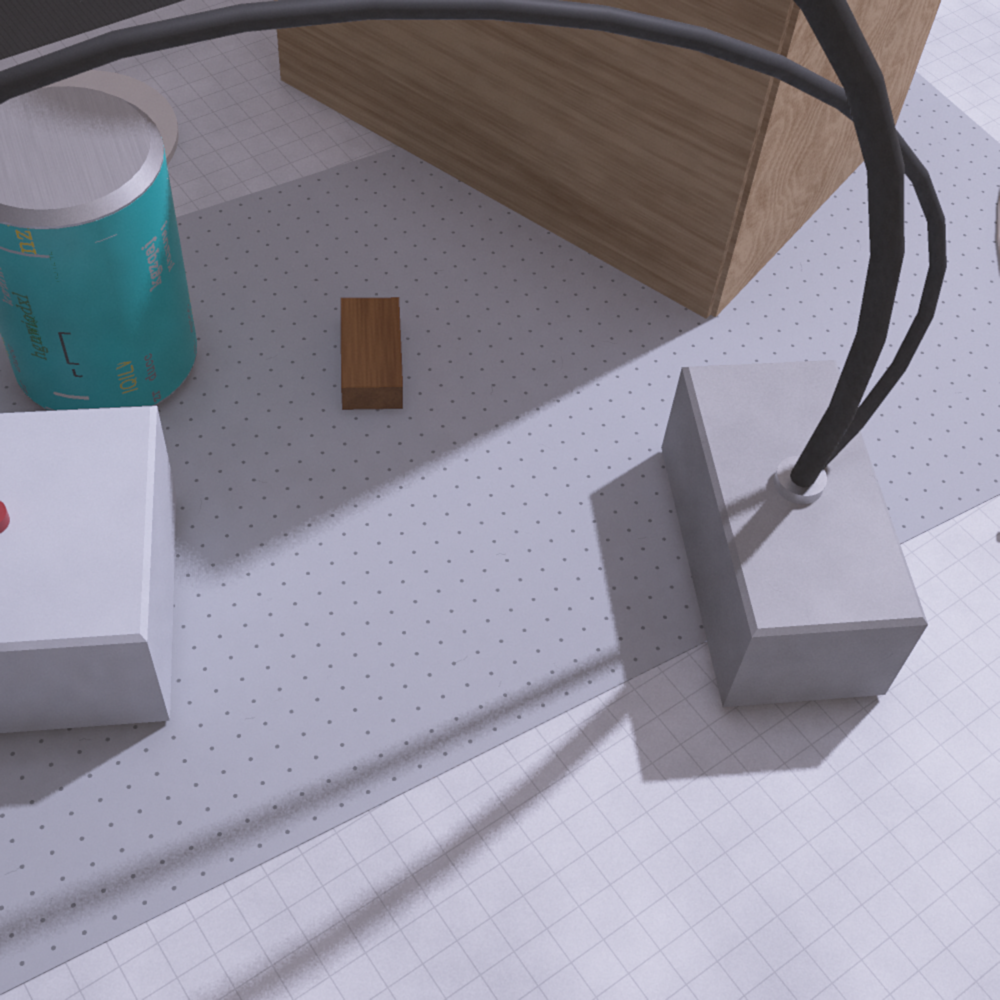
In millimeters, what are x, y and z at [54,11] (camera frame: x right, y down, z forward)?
(-676, -742, 2053)

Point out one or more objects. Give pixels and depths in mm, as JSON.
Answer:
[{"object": "block", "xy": [371, 353], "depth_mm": 552}]

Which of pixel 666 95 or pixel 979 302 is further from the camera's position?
pixel 979 302

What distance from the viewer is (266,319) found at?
1.899 ft

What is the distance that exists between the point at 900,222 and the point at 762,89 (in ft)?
0.570

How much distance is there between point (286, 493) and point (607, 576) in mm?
128

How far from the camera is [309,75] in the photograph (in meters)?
0.659

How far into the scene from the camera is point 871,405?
46.6 centimetres

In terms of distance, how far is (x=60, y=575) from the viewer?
43.0 centimetres

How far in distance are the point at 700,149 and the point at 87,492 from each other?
270mm

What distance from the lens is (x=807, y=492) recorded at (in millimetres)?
468

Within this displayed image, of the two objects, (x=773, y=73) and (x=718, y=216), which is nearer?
(x=773, y=73)

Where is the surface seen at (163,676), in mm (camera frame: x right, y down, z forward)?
(-113, 59, 453)

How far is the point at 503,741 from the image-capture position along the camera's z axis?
46.8cm

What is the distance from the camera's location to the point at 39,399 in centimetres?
53.3

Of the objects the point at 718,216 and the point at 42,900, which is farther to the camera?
the point at 718,216

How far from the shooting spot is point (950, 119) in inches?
27.20

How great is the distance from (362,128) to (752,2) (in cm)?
23.9
